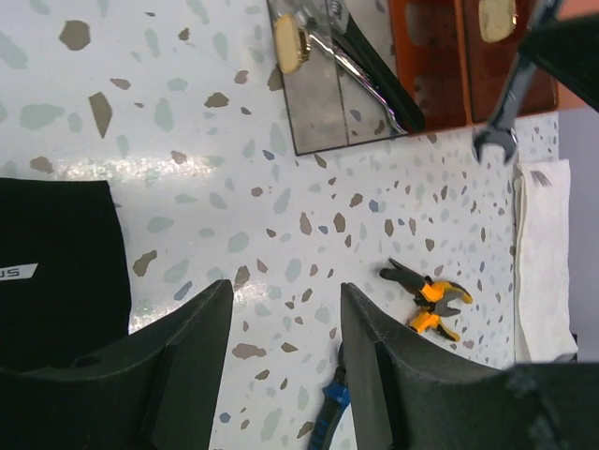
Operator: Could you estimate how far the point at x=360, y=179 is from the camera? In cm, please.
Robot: 36.1
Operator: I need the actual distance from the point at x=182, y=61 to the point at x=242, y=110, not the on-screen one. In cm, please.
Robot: 5.3
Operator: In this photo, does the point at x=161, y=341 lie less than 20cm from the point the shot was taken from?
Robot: Yep.
